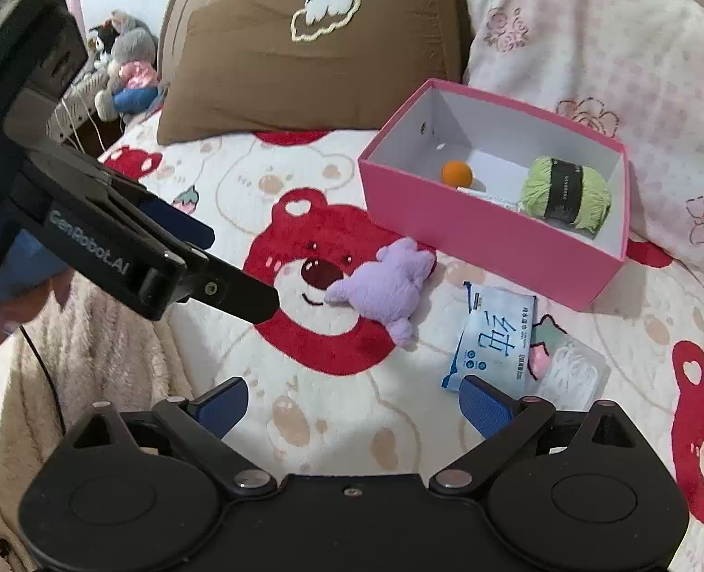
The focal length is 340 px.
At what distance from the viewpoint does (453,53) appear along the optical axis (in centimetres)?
40.2

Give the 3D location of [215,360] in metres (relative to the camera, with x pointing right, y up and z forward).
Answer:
(-0.148, -0.079, 0.347)

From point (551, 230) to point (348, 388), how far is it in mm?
236

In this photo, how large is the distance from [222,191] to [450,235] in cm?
35.7

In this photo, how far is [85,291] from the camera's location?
248 mm

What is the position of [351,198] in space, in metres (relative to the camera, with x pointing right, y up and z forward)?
(-0.001, 0.115, 0.444)

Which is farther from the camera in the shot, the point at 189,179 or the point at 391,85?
the point at 189,179

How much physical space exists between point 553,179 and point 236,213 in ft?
1.371

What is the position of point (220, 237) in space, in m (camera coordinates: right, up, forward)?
(-0.181, 0.069, 0.451)

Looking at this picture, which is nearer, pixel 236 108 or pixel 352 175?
pixel 352 175

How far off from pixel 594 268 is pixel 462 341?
146 mm

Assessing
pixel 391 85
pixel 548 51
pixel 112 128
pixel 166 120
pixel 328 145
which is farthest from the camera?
pixel 112 128

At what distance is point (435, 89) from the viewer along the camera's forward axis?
0.403 meters

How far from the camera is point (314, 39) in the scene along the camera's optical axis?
437 mm

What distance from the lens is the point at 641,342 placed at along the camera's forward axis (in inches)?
11.17

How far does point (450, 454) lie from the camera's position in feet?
0.893

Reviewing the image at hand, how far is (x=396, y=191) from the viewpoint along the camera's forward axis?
337 mm

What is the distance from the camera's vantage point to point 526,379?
0.971 ft

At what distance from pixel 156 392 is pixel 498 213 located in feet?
1.142

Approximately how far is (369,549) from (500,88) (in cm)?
50.4

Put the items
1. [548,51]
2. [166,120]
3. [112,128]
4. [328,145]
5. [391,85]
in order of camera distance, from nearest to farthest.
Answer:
[548,51]
[391,85]
[328,145]
[166,120]
[112,128]

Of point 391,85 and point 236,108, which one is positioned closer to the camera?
point 391,85

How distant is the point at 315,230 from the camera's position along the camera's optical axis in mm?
427
